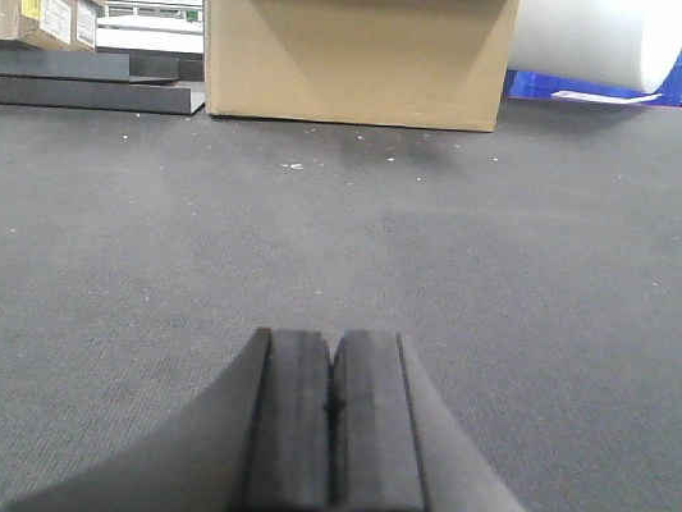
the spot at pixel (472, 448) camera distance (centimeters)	8.4
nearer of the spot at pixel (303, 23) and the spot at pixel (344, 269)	spot at pixel (344, 269)
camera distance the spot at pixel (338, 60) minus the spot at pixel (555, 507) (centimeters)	62.5
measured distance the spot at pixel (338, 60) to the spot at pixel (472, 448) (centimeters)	87.7
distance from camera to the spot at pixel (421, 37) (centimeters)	91.3
